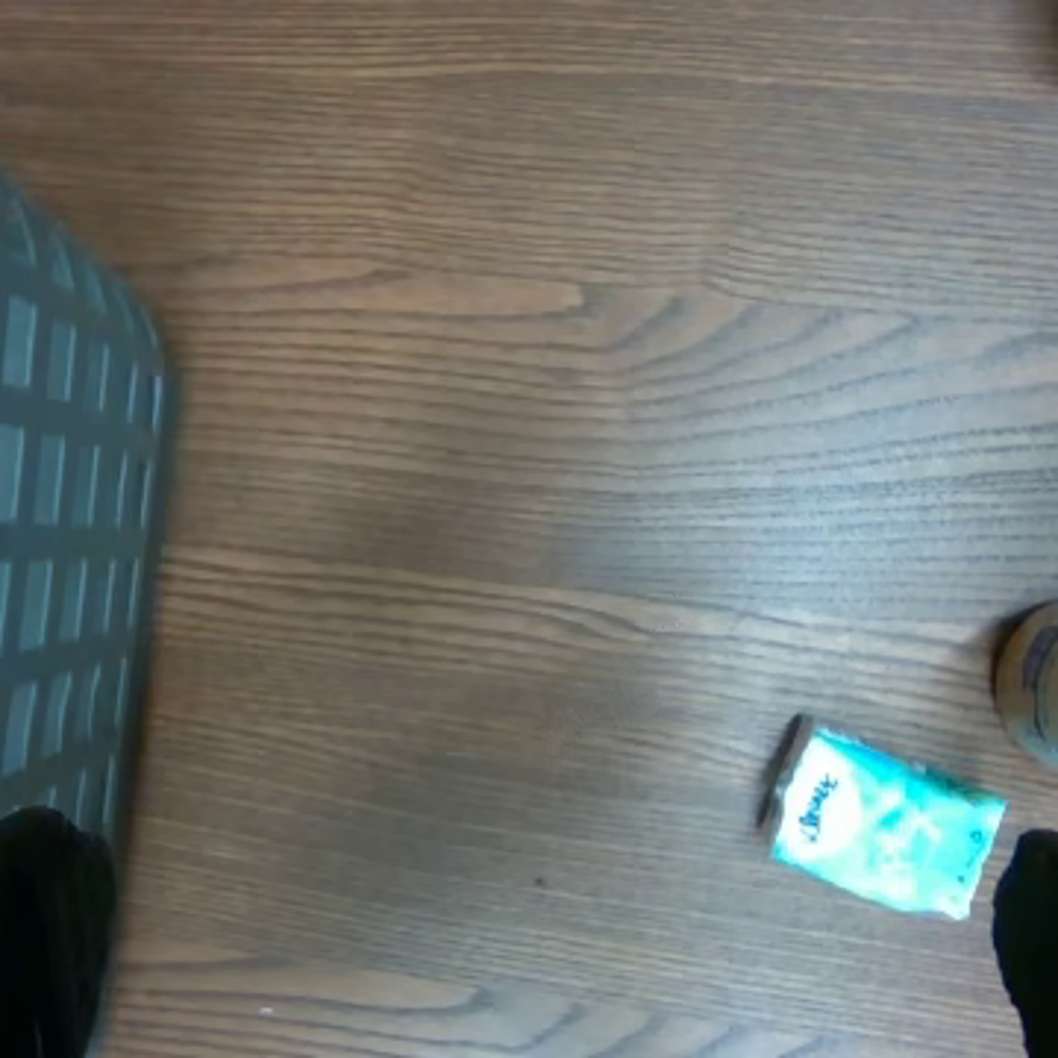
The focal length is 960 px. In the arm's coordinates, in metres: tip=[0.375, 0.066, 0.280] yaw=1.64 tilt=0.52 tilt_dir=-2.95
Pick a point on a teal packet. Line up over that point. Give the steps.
Teal packet: pixel (877, 824)
Going straight down, the gripper lands at: (590, 658)
Gap right in the image ~ 0.104 m
Gap up in the image ~ -0.055 m
Image right, in the arm's axes = (cos(yaw), sin(yaw)) = (cos(1.64), sin(1.64)) = (-0.069, 0.998)
Image up, in the arm's axes = (-sin(yaw), cos(yaw)) = (-0.998, -0.069)
Move = gap right * image right + gap up * image up = 0.104 * (-0.069, 0.998) + (-0.055) * (-0.998, -0.069) = (0.048, 0.108) m
Goal = tip + move = (0.375, 0.066) + (0.048, 0.108) = (0.423, 0.174) m
Distance to move = sqrt(0.048**2 + 0.108**2) = 0.118 m
Lined up before moving (within 0.02 m)? 0.118 >= 0.02, so no
